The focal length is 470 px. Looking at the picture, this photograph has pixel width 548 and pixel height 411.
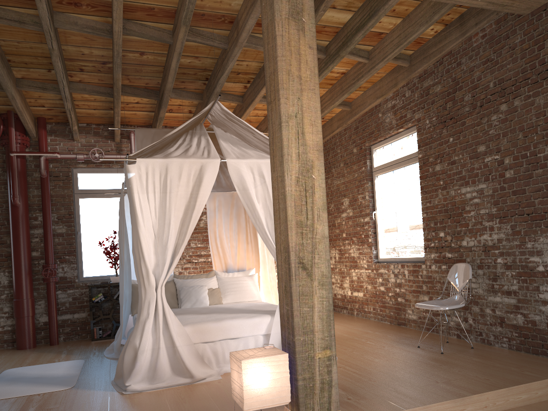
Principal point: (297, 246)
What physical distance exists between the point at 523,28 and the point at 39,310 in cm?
722

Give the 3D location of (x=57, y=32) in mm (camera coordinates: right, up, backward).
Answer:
(-2398, 2125, -4700)

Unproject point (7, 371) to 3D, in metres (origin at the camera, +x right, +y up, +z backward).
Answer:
(-3.26, -1.41, -5.31)

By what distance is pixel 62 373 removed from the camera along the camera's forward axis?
16.5 feet

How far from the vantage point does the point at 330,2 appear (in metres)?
4.20

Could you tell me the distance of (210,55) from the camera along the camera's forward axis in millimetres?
5546

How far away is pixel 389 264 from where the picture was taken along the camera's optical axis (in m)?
6.80

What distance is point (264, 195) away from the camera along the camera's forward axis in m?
4.78

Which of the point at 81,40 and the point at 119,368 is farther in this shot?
the point at 81,40

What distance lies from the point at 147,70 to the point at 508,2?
13.3ft

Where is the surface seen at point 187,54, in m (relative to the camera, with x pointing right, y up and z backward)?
(-1.28, 2.22, -5.46)

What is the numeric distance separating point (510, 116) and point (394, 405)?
304 cm

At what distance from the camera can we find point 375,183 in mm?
7187

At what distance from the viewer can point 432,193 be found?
5812 mm

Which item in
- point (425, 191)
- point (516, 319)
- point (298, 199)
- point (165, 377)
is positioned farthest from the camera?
point (425, 191)

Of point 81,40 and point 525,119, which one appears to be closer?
point 525,119

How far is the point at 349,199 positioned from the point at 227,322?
3.78 metres

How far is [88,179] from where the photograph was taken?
24.6 ft

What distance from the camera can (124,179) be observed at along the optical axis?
5331 mm

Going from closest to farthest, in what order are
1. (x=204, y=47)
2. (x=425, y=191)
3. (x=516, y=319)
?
(x=516, y=319), (x=204, y=47), (x=425, y=191)

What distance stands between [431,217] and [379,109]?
1.95m

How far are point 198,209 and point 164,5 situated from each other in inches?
77.0

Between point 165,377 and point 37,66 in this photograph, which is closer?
point 165,377
